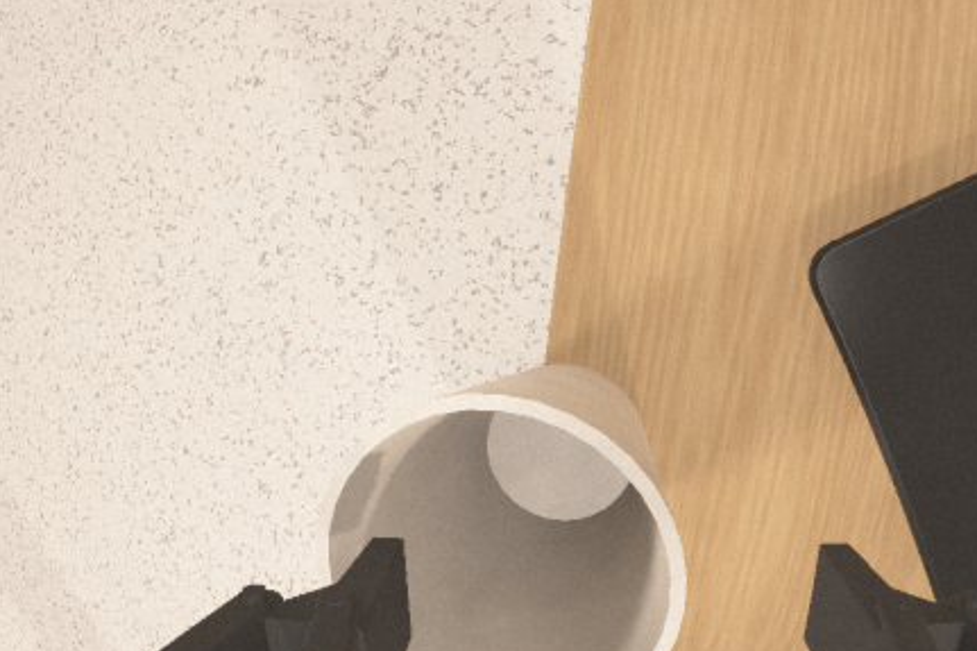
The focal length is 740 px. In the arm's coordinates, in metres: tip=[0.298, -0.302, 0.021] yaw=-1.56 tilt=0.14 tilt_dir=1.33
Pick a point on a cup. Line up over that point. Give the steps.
Cup: pixel (517, 550)
Going straight down, the gripper lands at: (634, 471)
Error right in the picture: about -0.032 m
Error up in the picture: about -0.021 m
Picture right, in the arm's axes = (cos(yaw), sin(yaw)) = (cos(-1.56), sin(-1.56)) = (0.011, -1.000)
Picture up, in the arm's axes = (-sin(yaw), cos(yaw)) = (1.000, 0.011)
Move = error right * picture right + error up * picture up = -0.032 * (0.011, -1.000) + (-0.021) * (1.000, 0.011) = (-0.021, 0.032) m
New position = tip + move = (0.298, -0.302) + (-0.021, 0.032) = (0.277, -0.270) m
Length of the move = sqrt((-0.021)^2 + 0.032^2) = 0.038 m
Lined up to begin with (within 0.02 m)? 0.038 >= 0.02, so no
